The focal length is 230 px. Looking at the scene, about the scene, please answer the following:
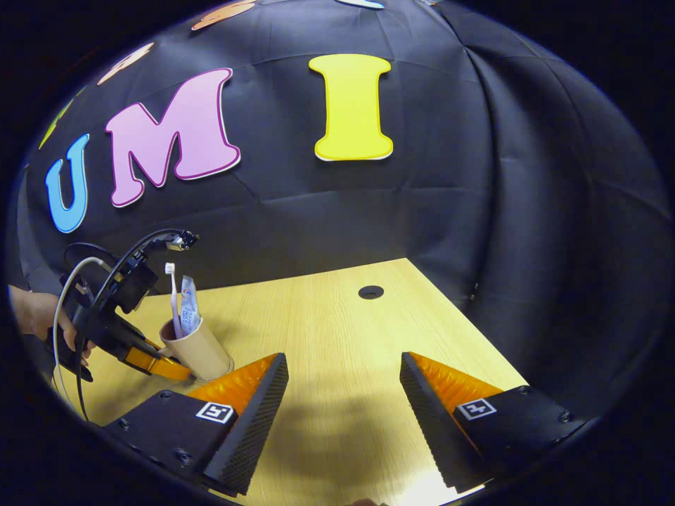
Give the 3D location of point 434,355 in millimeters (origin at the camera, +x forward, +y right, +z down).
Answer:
(272, 140, 167)

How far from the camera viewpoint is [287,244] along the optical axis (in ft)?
1.701

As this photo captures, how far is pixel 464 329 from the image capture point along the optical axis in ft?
1.013

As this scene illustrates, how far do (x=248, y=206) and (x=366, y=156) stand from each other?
279mm

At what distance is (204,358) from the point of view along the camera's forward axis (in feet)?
0.810

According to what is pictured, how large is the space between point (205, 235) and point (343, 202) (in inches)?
13.12

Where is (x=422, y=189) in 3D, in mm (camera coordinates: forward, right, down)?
(479, 197, -168)

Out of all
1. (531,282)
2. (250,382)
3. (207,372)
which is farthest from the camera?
(531,282)

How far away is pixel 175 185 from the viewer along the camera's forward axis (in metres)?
0.383

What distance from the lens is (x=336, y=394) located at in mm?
234

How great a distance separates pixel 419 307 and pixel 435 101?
20.31 inches

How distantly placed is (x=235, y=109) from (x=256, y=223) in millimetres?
293

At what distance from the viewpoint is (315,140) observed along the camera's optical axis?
1.331 ft

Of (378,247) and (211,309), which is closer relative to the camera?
(211,309)

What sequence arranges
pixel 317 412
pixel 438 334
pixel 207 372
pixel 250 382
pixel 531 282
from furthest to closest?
pixel 531 282
pixel 438 334
pixel 207 372
pixel 317 412
pixel 250 382

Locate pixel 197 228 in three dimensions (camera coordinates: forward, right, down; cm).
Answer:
(45.3, -32.5, -6.8)

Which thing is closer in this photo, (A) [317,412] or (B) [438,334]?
(A) [317,412]

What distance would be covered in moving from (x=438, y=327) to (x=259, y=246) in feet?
1.390

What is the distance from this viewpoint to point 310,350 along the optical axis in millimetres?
315

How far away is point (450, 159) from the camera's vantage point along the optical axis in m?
0.438

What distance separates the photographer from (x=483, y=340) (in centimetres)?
27.6

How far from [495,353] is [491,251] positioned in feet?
1.063

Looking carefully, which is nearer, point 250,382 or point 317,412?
point 250,382
